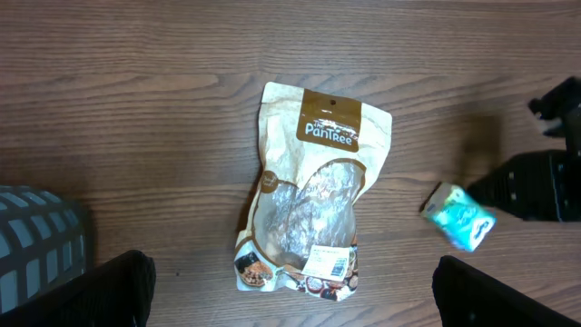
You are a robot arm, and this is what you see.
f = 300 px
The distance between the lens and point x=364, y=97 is 35.3 centimetres.
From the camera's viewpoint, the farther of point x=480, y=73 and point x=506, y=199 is point x=480, y=73.
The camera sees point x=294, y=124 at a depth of 31.4 centimetres.
